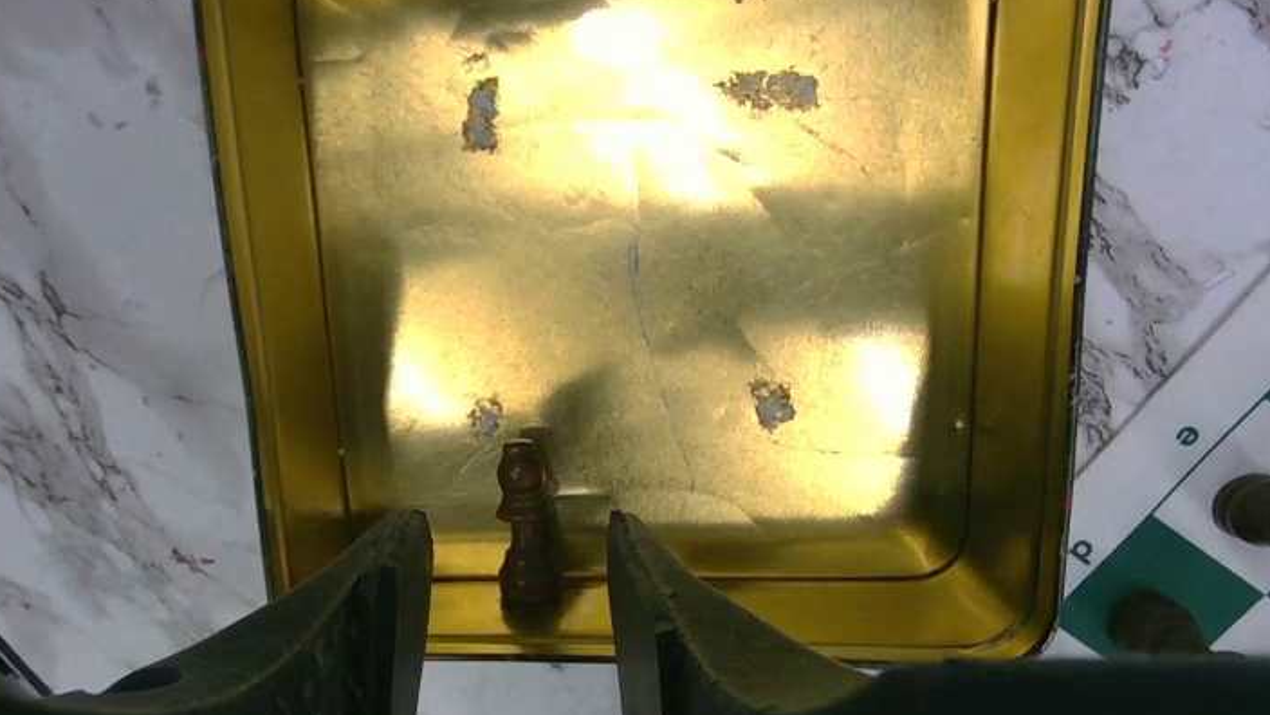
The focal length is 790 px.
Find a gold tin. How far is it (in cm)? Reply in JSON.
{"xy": [659, 228], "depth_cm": 20.1}
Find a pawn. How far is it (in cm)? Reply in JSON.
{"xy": [525, 576], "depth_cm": 20.9}
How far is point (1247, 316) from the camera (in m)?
0.188
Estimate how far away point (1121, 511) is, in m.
0.201
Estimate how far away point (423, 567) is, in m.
0.132
